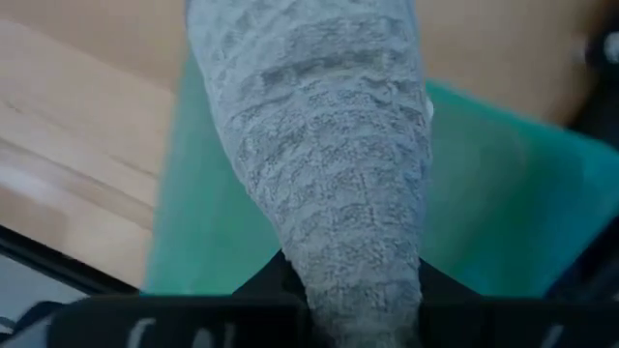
- What's the camera's distance to the point at (484, 269)?
[A] 3.5 cm [B] 11.2 cm [C] 6.3 cm [D] 20.0 cm
- D
- What's the camera's distance to the point at (237, 187)?
[A] 13.5 cm [B] 22.6 cm
- B
- What's the camera's distance to the point at (204, 218)?
[A] 4.9 cm [B] 24.2 cm [C] 14.2 cm [D] 8.3 cm
- B
- What's the camera's distance to the point at (454, 216)?
[A] 19.5 cm [B] 61.3 cm [C] 108.8 cm [D] 34.5 cm
- A
- What's the camera's distance to the point at (505, 242)?
[A] 44.2 cm [B] 19.1 cm [C] 29.1 cm [D] 67.3 cm
- B
- What's the camera's distance to the point at (456, 18)?
[A] 9.9 cm [B] 16.4 cm [C] 27.1 cm
- B
- The point at (108, 216): less than 20 cm from camera?
[A] No [B] Yes
- A
- How much is the distance from the point at (204, 218) to the point at (456, 18)?
[A] 5.7 cm [B] 13.7 cm [C] 8.9 cm [D] 21.2 cm
- D
